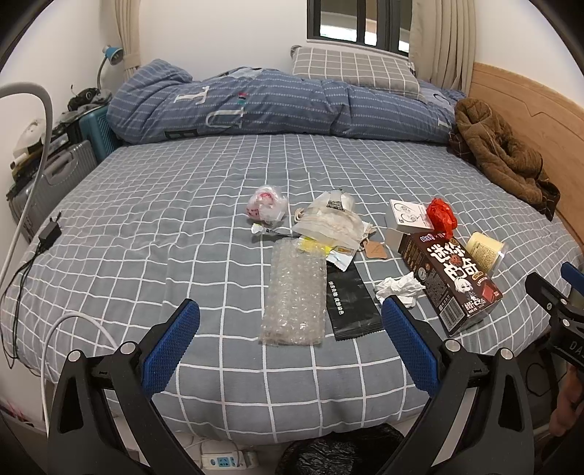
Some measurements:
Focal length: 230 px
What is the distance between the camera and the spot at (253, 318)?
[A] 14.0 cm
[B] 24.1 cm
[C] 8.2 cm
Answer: B
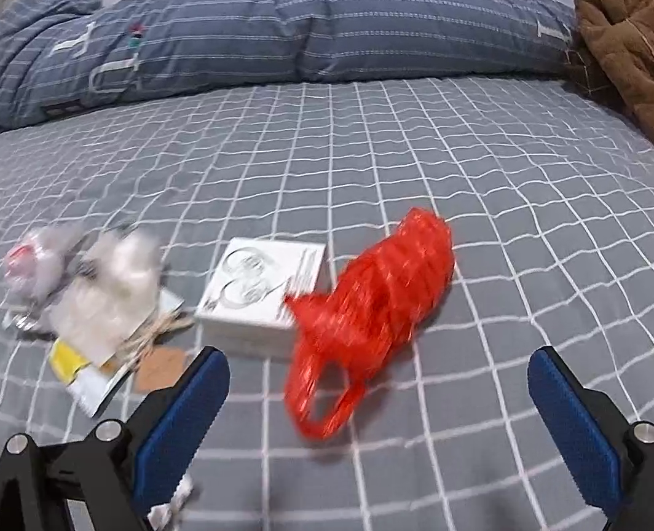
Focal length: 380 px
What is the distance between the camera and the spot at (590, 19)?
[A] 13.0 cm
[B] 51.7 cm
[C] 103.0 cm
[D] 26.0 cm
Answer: B
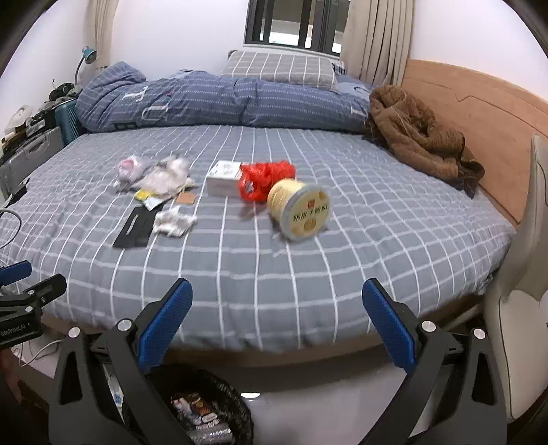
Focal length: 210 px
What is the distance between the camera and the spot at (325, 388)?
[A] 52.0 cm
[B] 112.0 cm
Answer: A
